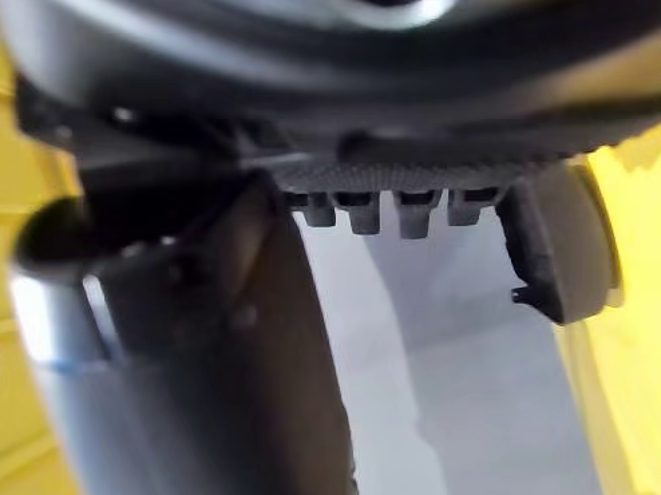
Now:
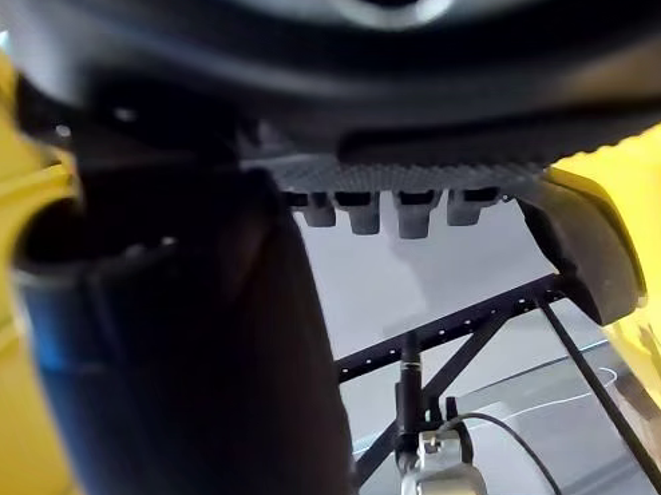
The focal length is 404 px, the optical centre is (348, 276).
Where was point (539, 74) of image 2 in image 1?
on the gripper
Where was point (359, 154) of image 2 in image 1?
on the gripper
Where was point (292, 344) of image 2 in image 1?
on the gripper
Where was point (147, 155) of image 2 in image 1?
on the gripper
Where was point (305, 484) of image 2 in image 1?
on the gripper
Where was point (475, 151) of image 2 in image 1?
on the gripper
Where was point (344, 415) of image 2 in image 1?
on the gripper
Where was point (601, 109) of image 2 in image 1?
on the gripper
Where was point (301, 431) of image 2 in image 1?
on the gripper
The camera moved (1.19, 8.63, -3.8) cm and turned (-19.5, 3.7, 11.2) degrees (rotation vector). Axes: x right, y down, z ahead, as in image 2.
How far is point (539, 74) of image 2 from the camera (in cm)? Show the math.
Same point in image 1: it moves with the camera, so can't triangulate
Depth by eye: about 4.8 cm
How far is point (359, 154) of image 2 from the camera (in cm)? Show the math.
Same point in image 1: it moves with the camera, so can't triangulate
Depth by eye: about 6.1 cm
